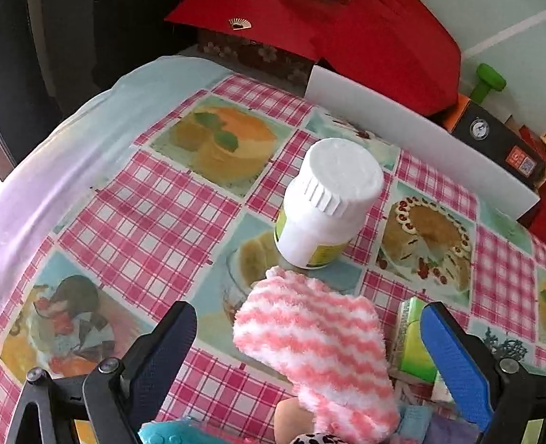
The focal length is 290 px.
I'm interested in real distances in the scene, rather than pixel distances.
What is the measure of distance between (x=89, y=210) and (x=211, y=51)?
1.569 ft

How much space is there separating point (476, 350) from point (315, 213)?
0.120 m

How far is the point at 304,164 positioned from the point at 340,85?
0.875 ft

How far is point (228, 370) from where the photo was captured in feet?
0.607

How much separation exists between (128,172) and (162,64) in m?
0.209

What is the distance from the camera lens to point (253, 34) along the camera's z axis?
0.391 meters

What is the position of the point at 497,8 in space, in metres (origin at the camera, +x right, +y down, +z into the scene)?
(0.438, -0.445, 0.337)

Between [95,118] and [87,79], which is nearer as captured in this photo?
[95,118]

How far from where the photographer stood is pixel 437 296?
0.238m

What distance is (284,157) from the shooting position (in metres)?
0.295

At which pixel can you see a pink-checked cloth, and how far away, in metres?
(126, 212), 0.232 metres

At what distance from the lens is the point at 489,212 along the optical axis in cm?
30.8

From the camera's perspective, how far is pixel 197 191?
0.257 meters

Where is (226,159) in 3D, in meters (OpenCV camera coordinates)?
(-0.047, -0.061, 0.281)

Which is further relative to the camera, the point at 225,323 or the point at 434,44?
the point at 434,44

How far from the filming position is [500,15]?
0.344 meters

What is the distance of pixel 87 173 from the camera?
243 mm

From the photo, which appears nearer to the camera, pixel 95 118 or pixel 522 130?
pixel 95 118
